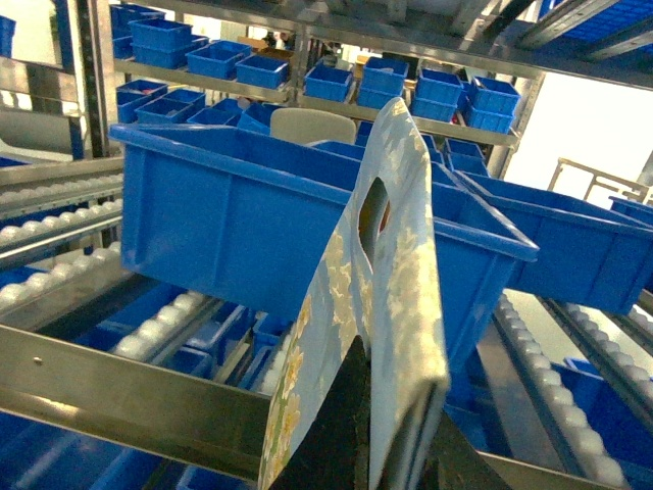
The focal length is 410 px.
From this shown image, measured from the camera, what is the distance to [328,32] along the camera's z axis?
124.1 centimetres

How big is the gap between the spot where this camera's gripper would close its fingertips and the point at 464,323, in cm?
38.6

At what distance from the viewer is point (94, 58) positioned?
0.98 metres

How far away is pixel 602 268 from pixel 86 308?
33.64 inches

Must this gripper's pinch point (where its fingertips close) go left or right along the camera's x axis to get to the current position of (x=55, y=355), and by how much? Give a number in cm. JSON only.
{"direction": "left", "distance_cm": 25.4}

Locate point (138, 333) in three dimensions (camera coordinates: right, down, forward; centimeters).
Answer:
(-21.4, 8.4, 44.6)

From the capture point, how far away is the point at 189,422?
36.3 cm

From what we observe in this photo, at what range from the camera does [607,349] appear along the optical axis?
0.64m

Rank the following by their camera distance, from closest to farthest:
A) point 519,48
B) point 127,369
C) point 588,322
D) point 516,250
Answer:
point 127,369 < point 516,250 < point 588,322 < point 519,48

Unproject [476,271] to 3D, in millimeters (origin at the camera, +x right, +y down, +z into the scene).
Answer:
(152, 16, 437)

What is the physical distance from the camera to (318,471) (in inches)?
2.39

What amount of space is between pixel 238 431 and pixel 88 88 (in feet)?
3.32

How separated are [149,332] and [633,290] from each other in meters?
0.84

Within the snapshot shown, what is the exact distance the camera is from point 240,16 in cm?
107.9

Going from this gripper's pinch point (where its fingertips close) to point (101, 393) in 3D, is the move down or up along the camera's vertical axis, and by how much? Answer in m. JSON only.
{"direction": "down", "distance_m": 0.101}

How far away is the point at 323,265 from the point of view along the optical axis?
0.15m

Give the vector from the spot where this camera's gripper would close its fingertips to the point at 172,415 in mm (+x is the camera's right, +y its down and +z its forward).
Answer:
(-152, 120, 263)

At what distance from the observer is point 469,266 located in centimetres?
43.6

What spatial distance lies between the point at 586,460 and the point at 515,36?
34.85 inches

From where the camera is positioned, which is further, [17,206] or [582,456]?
[17,206]

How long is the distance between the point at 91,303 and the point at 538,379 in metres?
0.55

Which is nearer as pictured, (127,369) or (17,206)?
(127,369)

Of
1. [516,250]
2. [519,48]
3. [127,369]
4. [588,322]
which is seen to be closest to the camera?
[127,369]

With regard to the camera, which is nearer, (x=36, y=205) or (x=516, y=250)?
(x=516, y=250)

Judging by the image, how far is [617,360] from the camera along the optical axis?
0.61 metres

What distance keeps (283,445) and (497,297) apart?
365 mm

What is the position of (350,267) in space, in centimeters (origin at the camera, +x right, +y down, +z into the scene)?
(0.5, 0.4, 12.8)
